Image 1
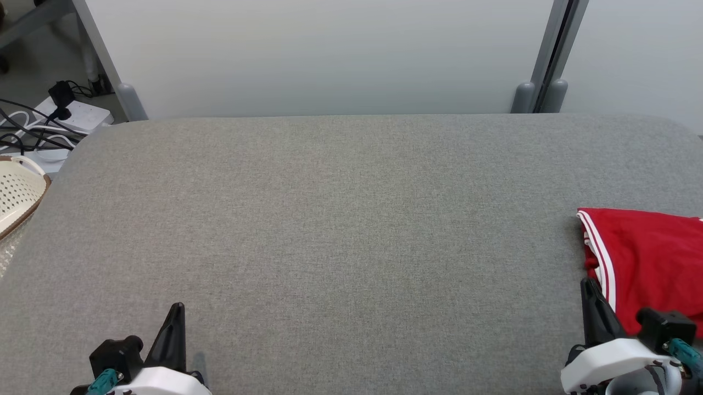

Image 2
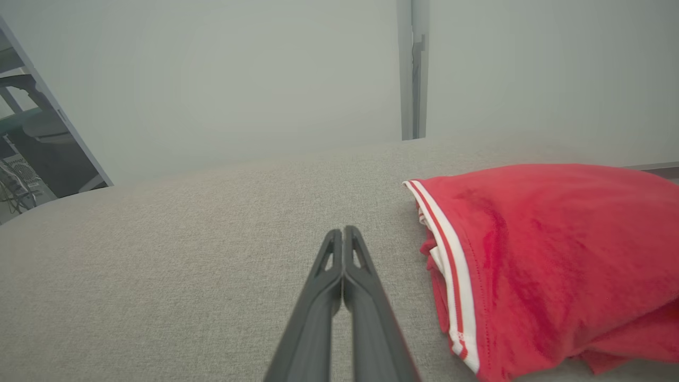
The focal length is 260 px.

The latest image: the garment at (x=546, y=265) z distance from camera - 0.157 metres
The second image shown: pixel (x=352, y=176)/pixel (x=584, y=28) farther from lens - pixel (x=584, y=28)
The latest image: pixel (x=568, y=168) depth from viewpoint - 0.220 metres
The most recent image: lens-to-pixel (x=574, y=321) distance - 0.135 metres
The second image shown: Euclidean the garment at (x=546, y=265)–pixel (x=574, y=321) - 0.033 metres
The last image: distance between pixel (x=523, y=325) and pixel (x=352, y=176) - 0.235 metres
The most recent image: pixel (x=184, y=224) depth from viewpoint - 0.316 metres
